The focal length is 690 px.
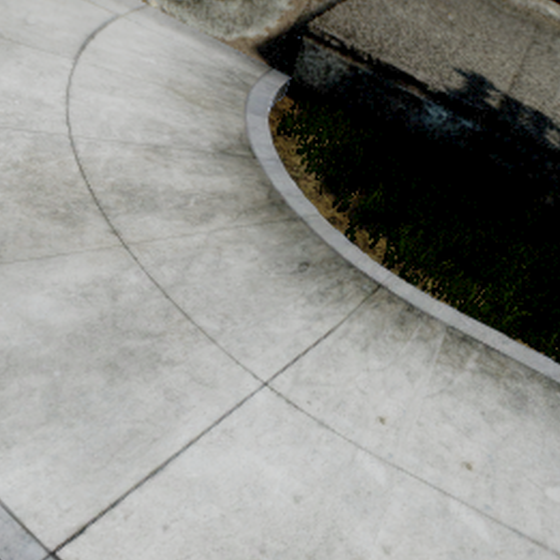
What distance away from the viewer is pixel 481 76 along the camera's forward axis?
22.2 ft

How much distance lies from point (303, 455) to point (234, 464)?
0.35 meters

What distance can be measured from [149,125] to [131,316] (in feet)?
6.54

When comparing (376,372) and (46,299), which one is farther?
(376,372)

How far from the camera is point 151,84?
5.52 metres

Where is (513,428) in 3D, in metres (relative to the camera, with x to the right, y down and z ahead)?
(1.32, 0.84, 3.79)

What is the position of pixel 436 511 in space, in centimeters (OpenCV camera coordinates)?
(74, 110, 315)

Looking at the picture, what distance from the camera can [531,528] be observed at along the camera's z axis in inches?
128

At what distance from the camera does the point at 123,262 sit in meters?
3.80

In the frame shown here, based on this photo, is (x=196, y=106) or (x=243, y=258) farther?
(x=196, y=106)

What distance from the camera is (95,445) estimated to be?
9.34ft

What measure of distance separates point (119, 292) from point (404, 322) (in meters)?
1.73

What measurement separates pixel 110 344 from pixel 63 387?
358mm

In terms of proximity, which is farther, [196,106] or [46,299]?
[196,106]

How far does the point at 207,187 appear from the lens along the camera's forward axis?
4653 millimetres

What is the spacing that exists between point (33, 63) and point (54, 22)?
0.80 meters

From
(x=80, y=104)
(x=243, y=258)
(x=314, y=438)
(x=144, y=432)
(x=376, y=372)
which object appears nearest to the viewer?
(x=144, y=432)

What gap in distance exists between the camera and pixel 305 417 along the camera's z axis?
3.35 m

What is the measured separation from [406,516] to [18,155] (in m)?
3.06

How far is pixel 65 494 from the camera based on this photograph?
104 inches

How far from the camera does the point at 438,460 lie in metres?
3.41

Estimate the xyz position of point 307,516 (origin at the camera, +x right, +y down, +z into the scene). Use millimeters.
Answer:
(120, 1036, 2905)

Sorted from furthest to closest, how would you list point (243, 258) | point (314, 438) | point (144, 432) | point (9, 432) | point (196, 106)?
point (196, 106)
point (243, 258)
point (314, 438)
point (144, 432)
point (9, 432)
